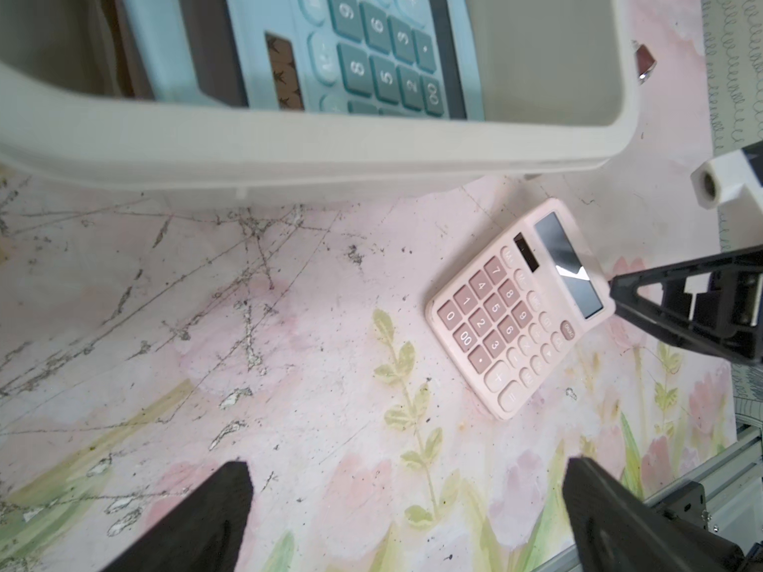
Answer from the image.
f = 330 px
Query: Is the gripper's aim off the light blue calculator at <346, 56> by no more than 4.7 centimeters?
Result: no
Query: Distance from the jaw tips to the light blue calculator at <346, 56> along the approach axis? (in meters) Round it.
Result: The light blue calculator at <346, 56> is 0.10 meters ahead.
